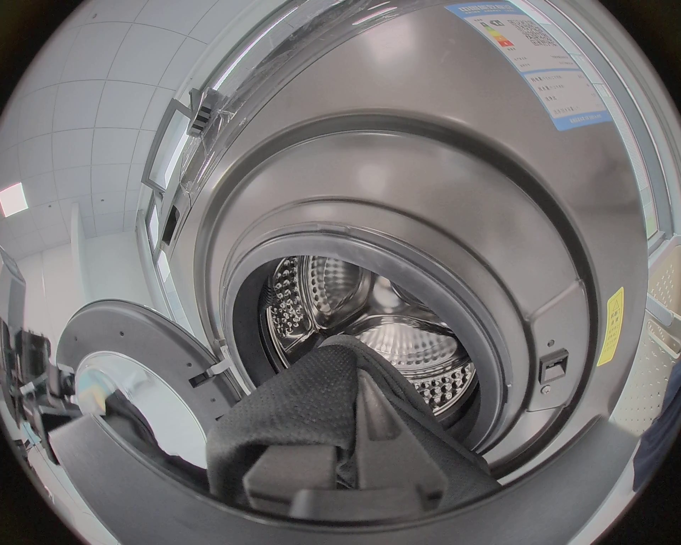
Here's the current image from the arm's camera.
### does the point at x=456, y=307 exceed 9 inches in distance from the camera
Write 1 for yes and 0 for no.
0

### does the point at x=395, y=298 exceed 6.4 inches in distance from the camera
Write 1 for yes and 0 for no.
1

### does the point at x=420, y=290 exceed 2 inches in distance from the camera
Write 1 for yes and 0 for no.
1

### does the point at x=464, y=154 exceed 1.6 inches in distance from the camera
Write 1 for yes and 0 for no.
1

